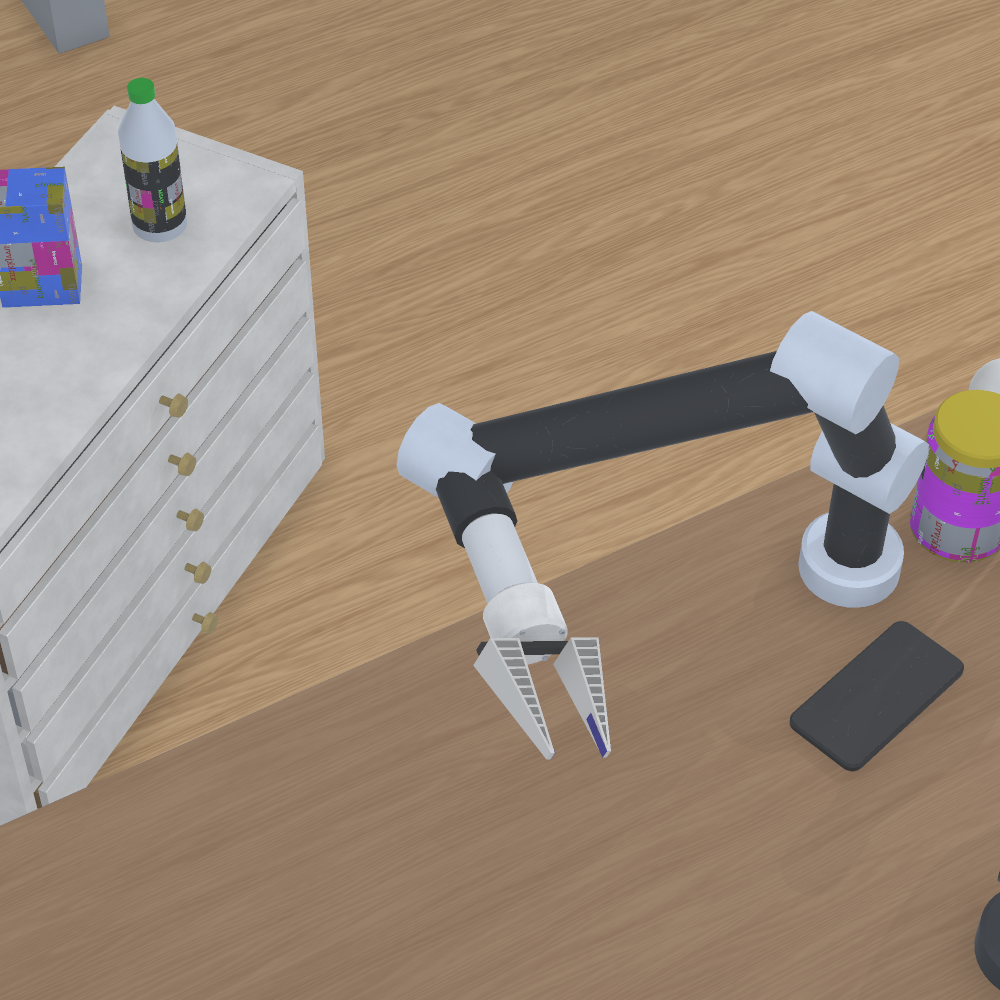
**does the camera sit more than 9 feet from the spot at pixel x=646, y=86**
yes

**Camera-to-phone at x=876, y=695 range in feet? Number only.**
6.5

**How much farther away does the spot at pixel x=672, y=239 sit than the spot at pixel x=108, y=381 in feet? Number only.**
3.0

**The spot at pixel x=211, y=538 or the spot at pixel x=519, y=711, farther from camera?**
spot at pixel x=211, y=538

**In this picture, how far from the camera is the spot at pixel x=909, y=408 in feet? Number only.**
10.9

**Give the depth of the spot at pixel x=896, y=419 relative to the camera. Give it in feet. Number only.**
10.9

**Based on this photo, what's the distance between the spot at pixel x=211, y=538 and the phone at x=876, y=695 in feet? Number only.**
4.0

